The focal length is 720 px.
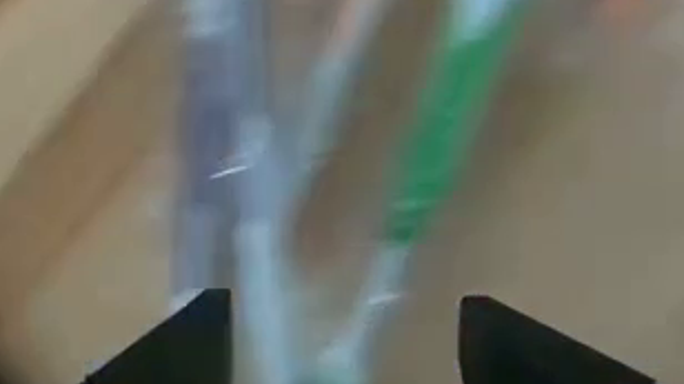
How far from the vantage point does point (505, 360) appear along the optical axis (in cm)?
9.0

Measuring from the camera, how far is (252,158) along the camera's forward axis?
0.17m

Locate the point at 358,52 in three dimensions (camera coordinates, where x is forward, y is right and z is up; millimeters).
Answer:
(153, 3, 29)

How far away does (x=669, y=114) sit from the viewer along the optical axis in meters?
0.15

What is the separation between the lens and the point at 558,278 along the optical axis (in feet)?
0.53

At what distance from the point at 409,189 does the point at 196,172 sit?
50 millimetres

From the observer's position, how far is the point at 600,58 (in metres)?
0.15

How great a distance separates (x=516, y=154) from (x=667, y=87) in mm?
31

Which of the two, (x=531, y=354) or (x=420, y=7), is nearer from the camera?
(x=531, y=354)

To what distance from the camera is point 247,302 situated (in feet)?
0.58

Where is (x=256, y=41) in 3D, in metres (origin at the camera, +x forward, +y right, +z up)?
(0.156, -0.019, 0.033)

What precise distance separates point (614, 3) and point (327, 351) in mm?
100

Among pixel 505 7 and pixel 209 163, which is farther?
pixel 209 163

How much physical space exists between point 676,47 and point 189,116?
0.10 metres

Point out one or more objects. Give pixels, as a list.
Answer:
- clear-wrapped toothbrush (243, 214)

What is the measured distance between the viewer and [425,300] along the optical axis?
0.559 feet

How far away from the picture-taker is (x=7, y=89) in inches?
6.91

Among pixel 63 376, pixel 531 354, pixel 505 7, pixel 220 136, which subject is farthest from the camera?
pixel 63 376
